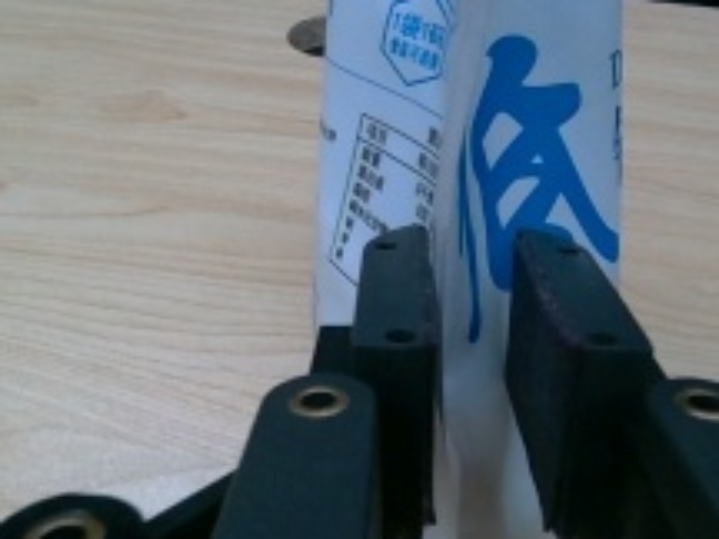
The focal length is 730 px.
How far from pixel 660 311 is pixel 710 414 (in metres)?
0.174

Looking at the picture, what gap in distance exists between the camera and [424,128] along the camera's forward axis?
0.363ft

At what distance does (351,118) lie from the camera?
0.406 ft

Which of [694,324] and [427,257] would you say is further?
[694,324]

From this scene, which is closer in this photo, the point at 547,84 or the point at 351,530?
the point at 351,530

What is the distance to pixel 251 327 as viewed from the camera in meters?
0.229

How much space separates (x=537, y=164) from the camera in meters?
0.107

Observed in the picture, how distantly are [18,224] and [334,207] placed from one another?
7.02 inches

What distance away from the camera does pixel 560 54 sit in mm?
100

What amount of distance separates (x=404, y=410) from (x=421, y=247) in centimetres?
3.0

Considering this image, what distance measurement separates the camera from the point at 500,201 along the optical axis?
0.353 ft

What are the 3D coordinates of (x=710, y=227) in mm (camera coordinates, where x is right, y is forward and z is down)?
(130, 258, -15)

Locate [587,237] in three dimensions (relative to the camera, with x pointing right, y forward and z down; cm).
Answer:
(3.7, 11.4, -0.5)

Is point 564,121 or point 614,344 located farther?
point 564,121

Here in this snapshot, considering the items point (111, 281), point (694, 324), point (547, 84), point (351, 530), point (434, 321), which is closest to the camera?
point (351, 530)

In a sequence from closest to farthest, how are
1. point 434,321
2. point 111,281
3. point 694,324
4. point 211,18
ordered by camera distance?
point 434,321
point 694,324
point 111,281
point 211,18

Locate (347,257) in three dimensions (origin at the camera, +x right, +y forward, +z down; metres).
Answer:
(-0.002, 0.132, -0.002)

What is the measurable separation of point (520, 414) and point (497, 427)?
0.016m

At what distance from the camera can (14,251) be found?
0.843 feet

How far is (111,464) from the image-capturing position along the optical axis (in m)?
0.195

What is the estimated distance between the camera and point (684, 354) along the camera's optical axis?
0.706 ft

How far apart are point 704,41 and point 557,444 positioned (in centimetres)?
35.5

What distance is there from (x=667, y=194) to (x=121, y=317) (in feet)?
0.667
